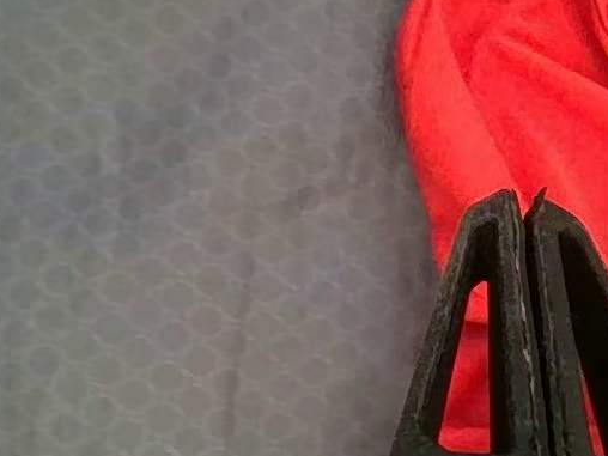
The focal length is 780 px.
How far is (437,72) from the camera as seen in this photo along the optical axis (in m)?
0.181

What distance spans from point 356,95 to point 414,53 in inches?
0.67

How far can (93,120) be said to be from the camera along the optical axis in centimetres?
18.6

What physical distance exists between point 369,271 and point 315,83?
46mm

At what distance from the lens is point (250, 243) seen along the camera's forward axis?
0.599 feet

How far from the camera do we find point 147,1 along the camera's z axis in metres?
0.187

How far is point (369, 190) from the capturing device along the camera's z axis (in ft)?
0.607

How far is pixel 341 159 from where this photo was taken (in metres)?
0.185

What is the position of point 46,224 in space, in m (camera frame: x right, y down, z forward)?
(-0.056, -0.001, 0.185)

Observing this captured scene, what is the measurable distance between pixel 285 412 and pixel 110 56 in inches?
3.55

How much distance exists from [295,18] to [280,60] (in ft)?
0.035

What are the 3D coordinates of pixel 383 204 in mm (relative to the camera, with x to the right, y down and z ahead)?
(19, -6, 185)

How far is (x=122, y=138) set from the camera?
185 mm

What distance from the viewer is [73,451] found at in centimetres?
18.1

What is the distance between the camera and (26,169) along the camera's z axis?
18.7 cm

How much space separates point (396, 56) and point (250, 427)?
93 mm

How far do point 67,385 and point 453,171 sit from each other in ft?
0.323

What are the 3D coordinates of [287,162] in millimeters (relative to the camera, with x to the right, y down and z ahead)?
(-3, -15, 184)
